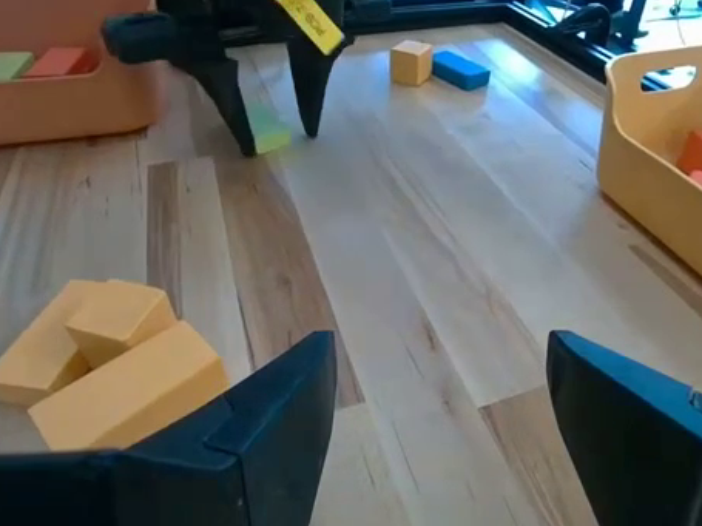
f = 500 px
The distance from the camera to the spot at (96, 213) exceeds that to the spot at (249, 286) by 5.2 cm.
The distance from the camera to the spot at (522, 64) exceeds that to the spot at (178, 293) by 23.2 cm.
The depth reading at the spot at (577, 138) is 38.4 cm.
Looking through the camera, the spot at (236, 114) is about 34.3 cm away.
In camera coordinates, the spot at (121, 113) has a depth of 38.0 cm.
